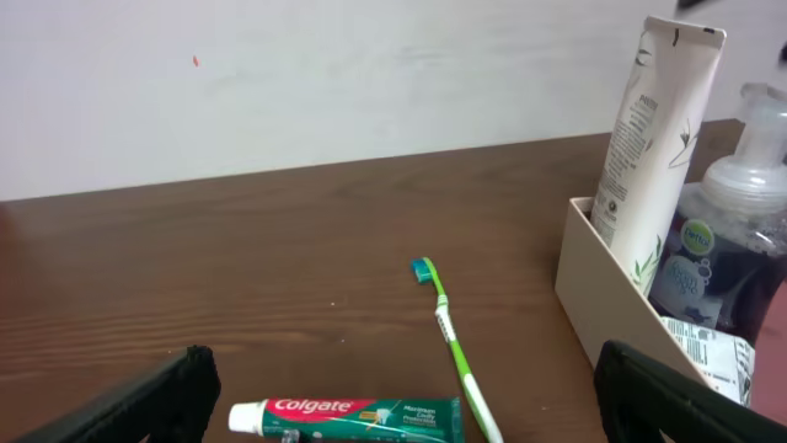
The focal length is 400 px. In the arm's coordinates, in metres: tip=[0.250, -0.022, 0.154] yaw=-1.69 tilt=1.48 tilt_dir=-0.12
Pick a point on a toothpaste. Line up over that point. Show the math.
Toothpaste: pixel (381, 420)
Going straight down, the gripper lands: below the picture
Error right in the picture: about -0.018 m
Error up in the picture: about 0.081 m
Picture right, in the arm's axes = (cos(yaw), sin(yaw)) = (cos(-1.69), sin(-1.69)) = (-0.119, -0.993)
Picture up, in the arm's axes = (-sin(yaw), cos(yaw)) = (0.993, -0.119)
Move = error right * picture right + error up * picture up = -0.018 * (-0.119, -0.993) + 0.081 * (0.993, -0.119) = (0.083, 0.008) m
Target = tip + move = (0.250, -0.022) + (0.083, 0.008) = (0.333, -0.014) m
Distance to move = sqrt(0.083^2 + 0.008^2) = 0.083 m
Lined up to begin with (within 0.02 m)? 0.083 >= 0.02, so no
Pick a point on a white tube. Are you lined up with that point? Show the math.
White tube: pixel (679, 53)
Going straight down, the gripper lands: below the picture
Error right in the picture: about 0.150 m
Error up in the picture: about 0.159 m
Picture right, in the arm's axes = (cos(yaw), sin(yaw)) = (cos(-1.69), sin(-1.69)) = (-0.119, -0.993)
Picture up, in the arm's axes = (-sin(yaw), cos(yaw)) = (0.993, -0.119)
Move = error right * picture right + error up * picture up = 0.150 * (-0.119, -0.993) + 0.159 * (0.993, -0.119) = (0.140, -0.168) m
Target = tip + move = (0.250, -0.022) + (0.140, -0.168) = (0.390, -0.190) m
Distance to move = sqrt(0.140^2 + (-0.168)^2) = 0.219 m
Lined up (within 0.02 m)? 0.219 >= 0.02, so no
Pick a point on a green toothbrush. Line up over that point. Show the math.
Green toothbrush: pixel (424, 270)
Going straight down, the gripper lands: below the picture
Error right in the picture: about 0.016 m
Error up in the picture: about 0.234 m
Picture right, in the arm's axes = (cos(yaw), sin(yaw)) = (cos(-1.69), sin(-1.69)) = (-0.119, -0.993)
Picture up, in the arm's axes = (-sin(yaw), cos(yaw)) = (0.993, -0.119)
Move = error right * picture right + error up * picture up = 0.016 * (-0.119, -0.993) + 0.234 * (0.993, -0.119) = (0.230, -0.044) m
Target = tip + move = (0.250, -0.022) + (0.230, -0.044) = (0.480, -0.066) m
Distance to move = sqrt(0.230^2 + (-0.044)^2) = 0.234 m
Lined up to begin with (within 0.02 m)? 0.234 >= 0.02, so no
